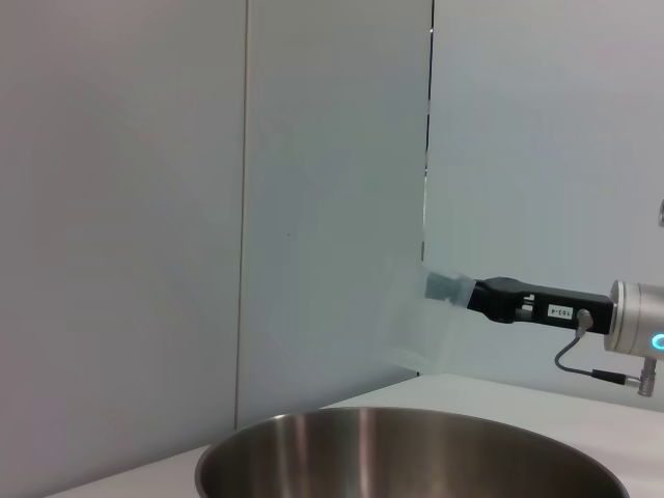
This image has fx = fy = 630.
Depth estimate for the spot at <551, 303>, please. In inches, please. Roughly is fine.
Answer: About 21 in.
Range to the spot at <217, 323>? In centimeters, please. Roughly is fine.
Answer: About 63 cm.
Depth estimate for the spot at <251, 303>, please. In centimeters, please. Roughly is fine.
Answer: About 67 cm.
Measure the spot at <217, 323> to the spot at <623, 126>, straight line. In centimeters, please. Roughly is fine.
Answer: About 55 cm.
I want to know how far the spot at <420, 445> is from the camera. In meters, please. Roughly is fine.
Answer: About 0.42 m.
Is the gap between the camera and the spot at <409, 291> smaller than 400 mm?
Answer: No.
